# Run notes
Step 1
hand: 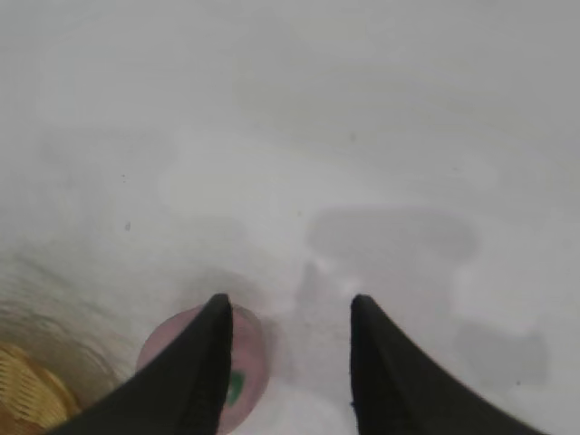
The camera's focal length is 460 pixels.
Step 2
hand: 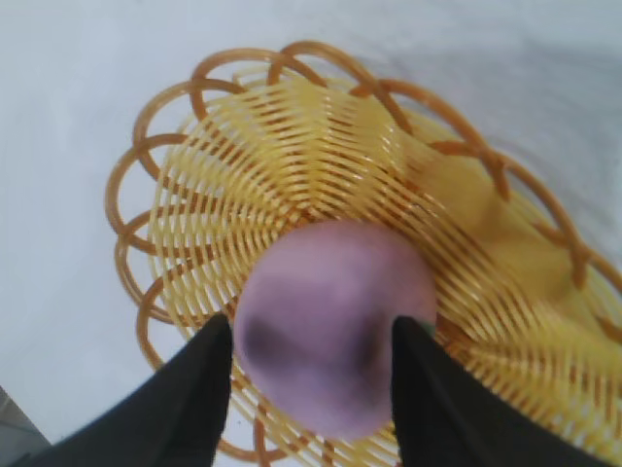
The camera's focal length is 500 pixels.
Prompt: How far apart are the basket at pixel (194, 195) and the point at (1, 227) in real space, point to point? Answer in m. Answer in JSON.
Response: {"value_m": 0.129}

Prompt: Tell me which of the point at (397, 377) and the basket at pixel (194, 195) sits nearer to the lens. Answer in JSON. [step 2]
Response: {"value": "point at (397, 377)"}

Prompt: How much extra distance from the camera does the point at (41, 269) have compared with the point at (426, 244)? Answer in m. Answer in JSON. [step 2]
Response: {"value_m": 0.081}

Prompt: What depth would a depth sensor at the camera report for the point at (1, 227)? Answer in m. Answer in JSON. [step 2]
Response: {"value_m": 0.239}

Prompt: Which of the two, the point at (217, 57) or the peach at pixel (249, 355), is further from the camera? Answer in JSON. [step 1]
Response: {"value": "point at (217, 57)"}

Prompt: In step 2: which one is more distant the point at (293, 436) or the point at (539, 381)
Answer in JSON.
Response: {"value": "point at (293, 436)"}

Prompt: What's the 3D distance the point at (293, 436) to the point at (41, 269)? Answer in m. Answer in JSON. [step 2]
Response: {"value_m": 0.141}

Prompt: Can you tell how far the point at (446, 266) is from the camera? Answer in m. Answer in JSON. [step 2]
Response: {"value_m": 0.150}

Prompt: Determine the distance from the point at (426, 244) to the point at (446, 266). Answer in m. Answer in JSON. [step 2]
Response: {"value_m": 0.009}

